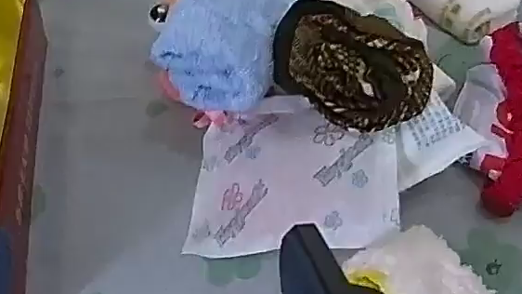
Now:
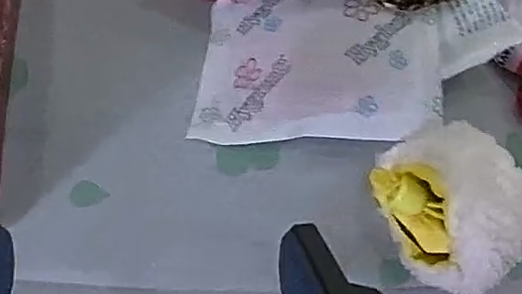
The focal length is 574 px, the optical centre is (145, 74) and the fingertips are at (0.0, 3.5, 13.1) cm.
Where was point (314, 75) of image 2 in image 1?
[288, 197]
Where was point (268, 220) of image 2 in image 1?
out of view
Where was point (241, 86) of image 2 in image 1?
[226, 208]
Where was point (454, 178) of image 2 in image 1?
[401, 281]
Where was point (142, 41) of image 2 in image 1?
[143, 170]
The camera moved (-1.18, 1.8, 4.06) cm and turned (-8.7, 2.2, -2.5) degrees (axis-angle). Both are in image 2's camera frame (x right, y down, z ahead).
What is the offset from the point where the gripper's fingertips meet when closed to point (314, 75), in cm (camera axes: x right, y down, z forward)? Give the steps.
Match in image 1: (288, 197)
Lens distortion: small
With the camera's turn undone = (288, 197) rotated by (8.7, -2.2, 2.5) degrees = (259, 113)
Shift in x = 259 - 314 = -55 px
Pixels from centre = 259 - 145 = 114 px
Depth = (focal length * move right - pixels from centre * move ahead) / shift = (574 * (-1.18) - 114 * 4.06) / (-55) = (-677.32 - 462.84) / (-55) = -1140.16 / (-55) = 20.7 cm
Right of the camera ~ 6.3 cm
Down from the camera ~ 0.1 cm
From the fingertips = (right, down, depth) - fingertips = (6.3, 0.1, 20.7) - (0.0, 3.5, 13.1) = (6.3, -3.4, 7.6) cm
Would closing now pinch that exact spot? no
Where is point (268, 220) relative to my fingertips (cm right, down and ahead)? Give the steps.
Match in image 1: out of view, so can't triangulate
Depth ~ 19.9 cm
Right of the camera ~ 4.4 cm
Down from the camera ~ 5.2 cm
From the fingertips = (right, down, depth) - fingertips = (4.4, 5.2, 19.9) - (0.0, 3.5, 13.1) = (4.4, 1.7, 6.8) cm
Would closing now pinch that exact spot? no
